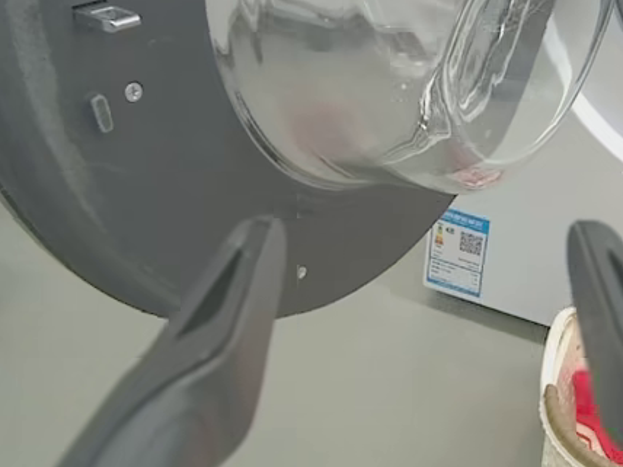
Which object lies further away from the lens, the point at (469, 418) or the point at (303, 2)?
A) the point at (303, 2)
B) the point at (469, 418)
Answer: B)
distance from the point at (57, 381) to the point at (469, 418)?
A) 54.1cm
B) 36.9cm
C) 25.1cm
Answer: B)
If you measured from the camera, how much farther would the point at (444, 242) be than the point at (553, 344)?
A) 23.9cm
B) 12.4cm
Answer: A)
